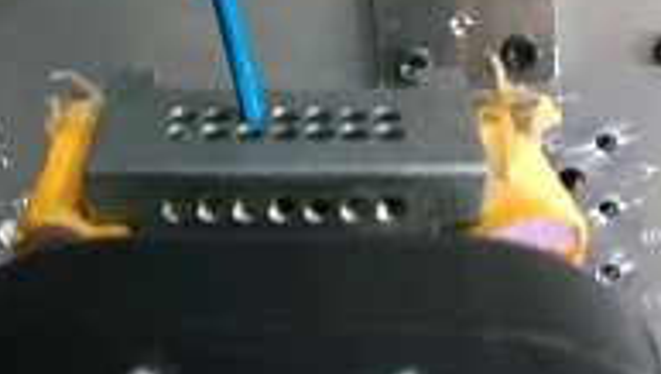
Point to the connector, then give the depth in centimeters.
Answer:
(279, 166), 12.0 centimeters

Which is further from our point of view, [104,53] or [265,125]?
[104,53]

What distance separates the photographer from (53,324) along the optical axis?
0.084 meters

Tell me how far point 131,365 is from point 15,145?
266 mm

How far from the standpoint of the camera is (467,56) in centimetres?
30.8

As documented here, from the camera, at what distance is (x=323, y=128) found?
128mm

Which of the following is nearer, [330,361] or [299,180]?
[330,361]

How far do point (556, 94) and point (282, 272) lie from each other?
0.234m

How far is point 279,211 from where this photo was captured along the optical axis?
0.408ft

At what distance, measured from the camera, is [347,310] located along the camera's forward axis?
87 millimetres

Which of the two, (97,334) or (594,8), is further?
(594,8)

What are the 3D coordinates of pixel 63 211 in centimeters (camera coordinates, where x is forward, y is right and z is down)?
(12.2, -3.2, 0.3)

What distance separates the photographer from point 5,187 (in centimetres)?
33.3

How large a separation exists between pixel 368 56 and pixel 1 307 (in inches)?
9.27

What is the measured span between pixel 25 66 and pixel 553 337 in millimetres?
270

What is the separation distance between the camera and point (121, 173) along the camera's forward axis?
12.0cm

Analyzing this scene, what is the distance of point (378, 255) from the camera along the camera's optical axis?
94 millimetres

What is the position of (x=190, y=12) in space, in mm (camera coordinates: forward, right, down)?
(315, -43, -53)
